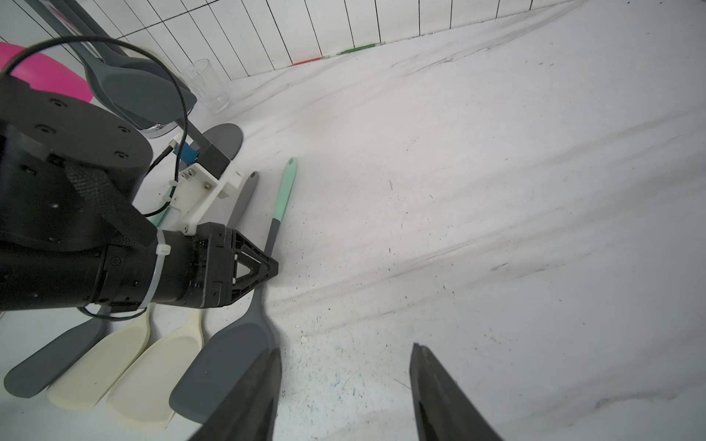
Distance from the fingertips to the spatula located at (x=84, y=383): 14 inches.
